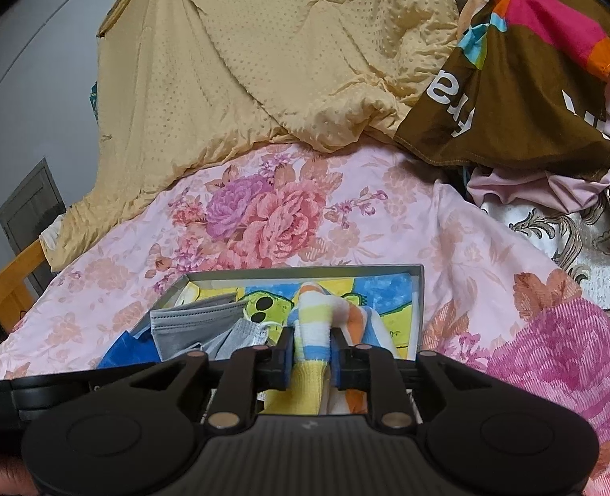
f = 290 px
(1) camera to point 86,167 distance pls
A. 1512 millimetres
B. 750 millimetres
C. 1065 millimetres
Solution: C.
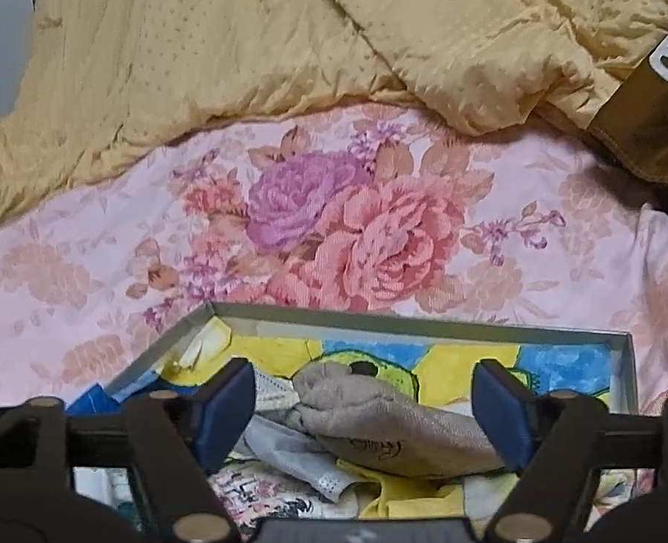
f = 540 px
(2) camera to point 321,439 distance pls
A. 241 millimetres
B. 115 millimetres
Solution: A.
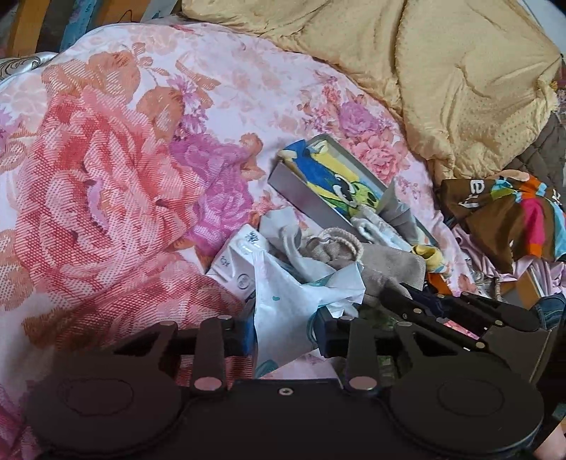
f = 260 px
(3) camera to point 273,86 distance pls
A. 764 millimetres
B. 439 millimetres
Solution: B.
